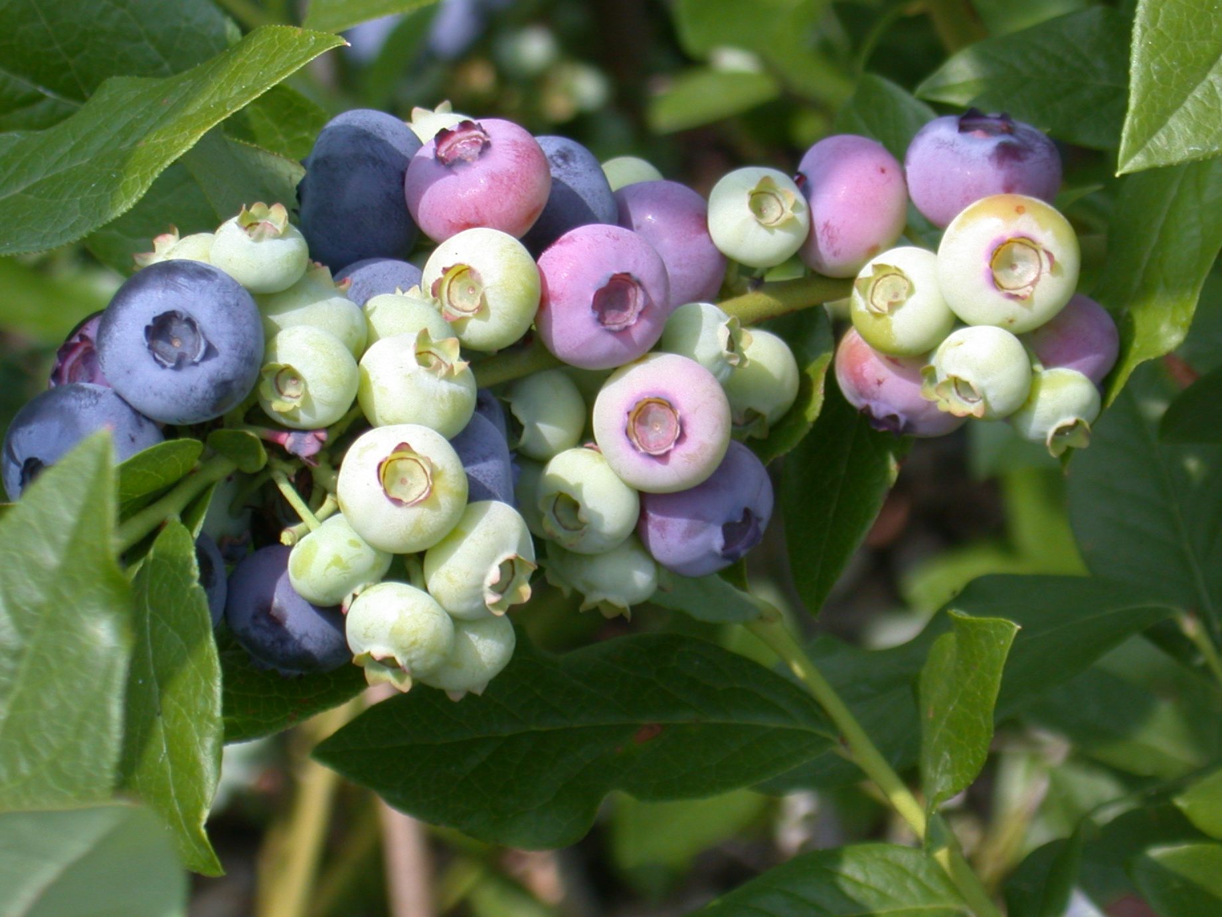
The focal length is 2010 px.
Operator: How far does the camera sit from the green leaf @ (582, 737), in cm? Write numbers in words.
Robot: Twenty-two centimetres
Operator: Work out how far the purple blueberry @ (181, 341) is from the cluster of blueberries @ (968, 289). Measure in cm. Write numbers in words.
Robot: Seven centimetres
Operator: Estimate the distance between the camera and the unripe green blueberry @ (1008, 263). Measure in cm. Write numbers in words.
Robot: Nineteen centimetres
Operator: How far is the cluster of blueberries @ (968, 289) from me, looking through this camera, in cm? Write numbers in words.
Robot: Nineteen centimetres
